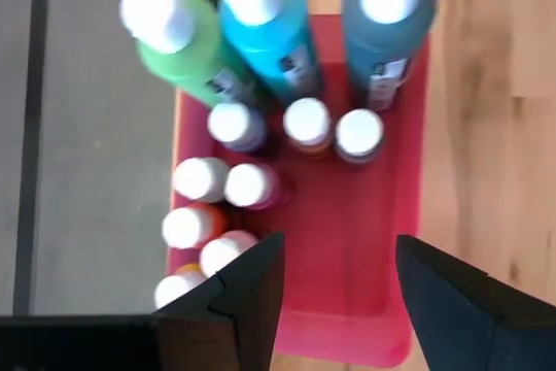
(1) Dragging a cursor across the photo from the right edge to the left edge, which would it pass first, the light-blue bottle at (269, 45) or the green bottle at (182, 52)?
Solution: the light-blue bottle
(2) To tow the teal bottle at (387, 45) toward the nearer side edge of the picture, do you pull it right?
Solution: yes
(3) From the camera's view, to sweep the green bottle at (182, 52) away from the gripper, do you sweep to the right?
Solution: no
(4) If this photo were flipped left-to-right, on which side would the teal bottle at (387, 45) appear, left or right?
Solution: left
